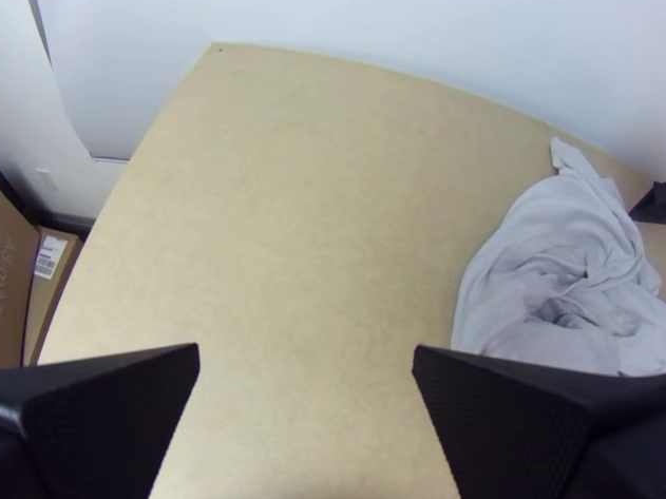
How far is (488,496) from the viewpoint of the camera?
2.47 inches

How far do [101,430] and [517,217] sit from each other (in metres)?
0.471

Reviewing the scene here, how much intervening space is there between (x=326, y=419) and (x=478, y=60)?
576 mm

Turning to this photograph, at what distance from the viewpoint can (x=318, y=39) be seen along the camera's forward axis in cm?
52.7

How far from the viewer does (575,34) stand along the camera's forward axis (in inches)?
16.64

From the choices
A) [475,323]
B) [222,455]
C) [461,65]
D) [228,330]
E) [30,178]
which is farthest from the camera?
[30,178]

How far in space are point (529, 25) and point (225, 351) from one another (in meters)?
0.625

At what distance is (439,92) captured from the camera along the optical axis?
0.542 metres

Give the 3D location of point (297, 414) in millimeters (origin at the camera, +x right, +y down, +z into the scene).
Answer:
(-28, 137, 281)

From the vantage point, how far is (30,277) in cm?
86.9

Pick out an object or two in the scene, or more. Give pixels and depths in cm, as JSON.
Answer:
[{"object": "shirt", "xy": [563, 276], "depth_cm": 39.8}]

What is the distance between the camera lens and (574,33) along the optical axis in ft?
1.384

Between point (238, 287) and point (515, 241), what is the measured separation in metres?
0.324

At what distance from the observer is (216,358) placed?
0.960 ft

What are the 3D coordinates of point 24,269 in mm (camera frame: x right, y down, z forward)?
(-968, 57, 846)

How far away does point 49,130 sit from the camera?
73.0 cm

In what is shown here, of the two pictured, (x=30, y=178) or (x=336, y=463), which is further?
(x=30, y=178)

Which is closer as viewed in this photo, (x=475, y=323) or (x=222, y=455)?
(x=222, y=455)
